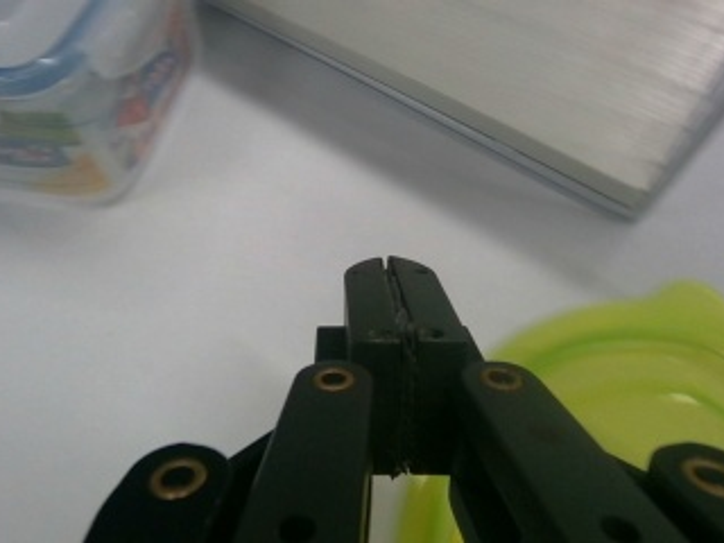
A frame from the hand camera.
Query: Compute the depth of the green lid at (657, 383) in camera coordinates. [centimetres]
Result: 16.3 centimetres
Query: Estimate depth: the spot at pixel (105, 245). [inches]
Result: 7.6 inches
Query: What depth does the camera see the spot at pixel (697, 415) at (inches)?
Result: 6.2 inches
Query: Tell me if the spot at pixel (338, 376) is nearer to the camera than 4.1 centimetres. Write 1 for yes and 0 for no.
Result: 0
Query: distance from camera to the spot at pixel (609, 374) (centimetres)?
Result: 16.4 centimetres
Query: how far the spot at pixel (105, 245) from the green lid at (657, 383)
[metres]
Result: 0.206 metres
